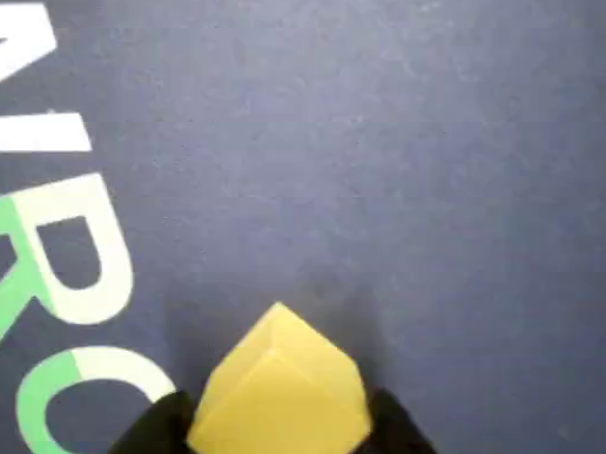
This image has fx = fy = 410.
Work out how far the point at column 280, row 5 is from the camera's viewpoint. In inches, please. 3.7 inches.
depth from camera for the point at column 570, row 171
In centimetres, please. 10.1 centimetres.
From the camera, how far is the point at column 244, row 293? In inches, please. 4.2 inches.
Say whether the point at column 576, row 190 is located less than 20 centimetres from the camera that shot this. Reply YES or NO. YES.
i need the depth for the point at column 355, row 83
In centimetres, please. 9.7 centimetres.
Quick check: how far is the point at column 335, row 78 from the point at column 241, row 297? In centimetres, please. 6.0 centimetres.
